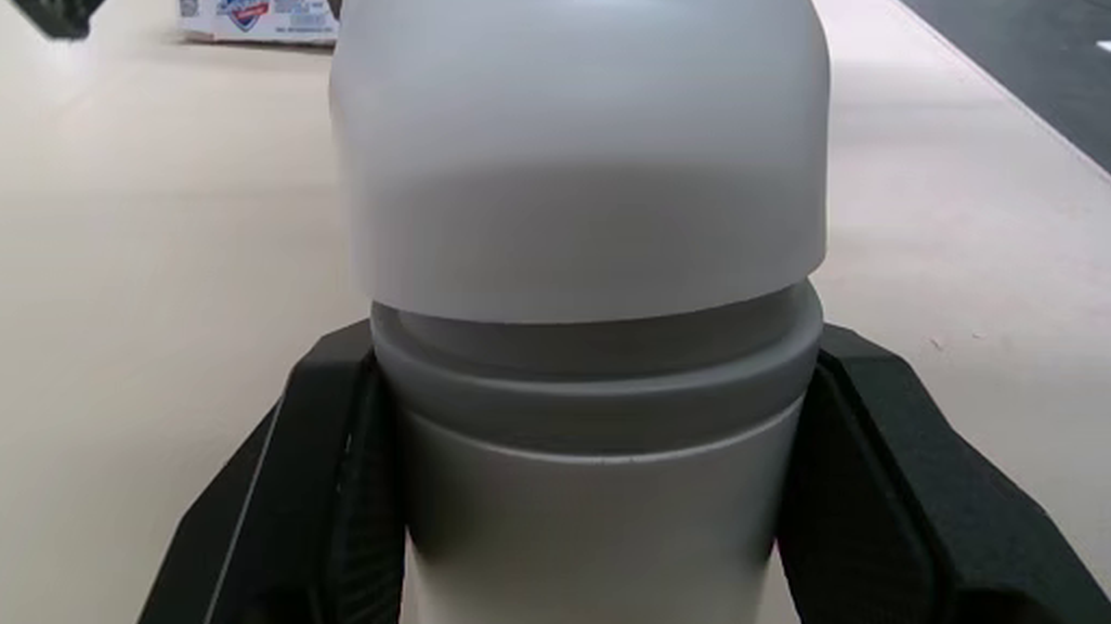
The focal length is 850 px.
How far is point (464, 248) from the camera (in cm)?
6.5
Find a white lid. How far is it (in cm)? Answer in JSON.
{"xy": [579, 70], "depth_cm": 6.2}
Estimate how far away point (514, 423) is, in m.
0.068
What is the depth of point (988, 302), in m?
0.208
